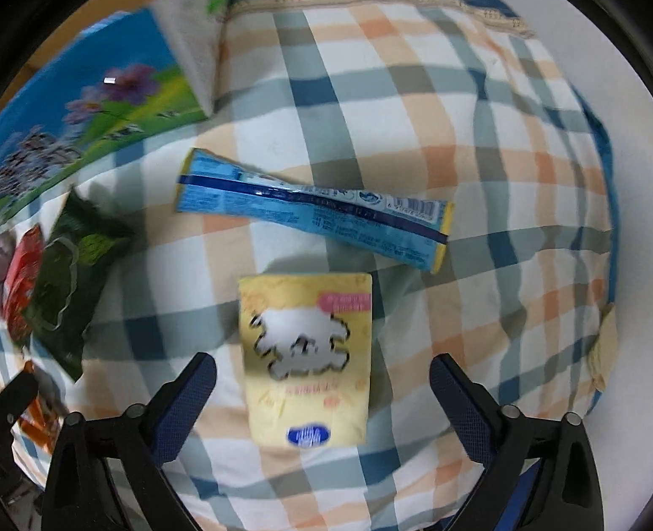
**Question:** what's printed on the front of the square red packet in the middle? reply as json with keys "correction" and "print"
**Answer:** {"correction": "the square packet in the middle is yellow, not red", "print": "a white and dark cartoon animal, with some pink and blue lettering areas"}

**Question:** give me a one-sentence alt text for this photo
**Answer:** A robot gripper's two dark jaws reach over several snack-style packets lying on a checked cloth.

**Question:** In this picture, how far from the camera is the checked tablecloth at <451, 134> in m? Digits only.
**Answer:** 0.149

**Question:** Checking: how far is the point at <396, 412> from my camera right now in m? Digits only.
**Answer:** 0.149

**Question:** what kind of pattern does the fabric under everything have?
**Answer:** blue, orange and white checks

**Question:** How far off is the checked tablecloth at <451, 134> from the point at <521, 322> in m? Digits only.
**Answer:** 0.150

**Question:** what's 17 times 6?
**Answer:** 102

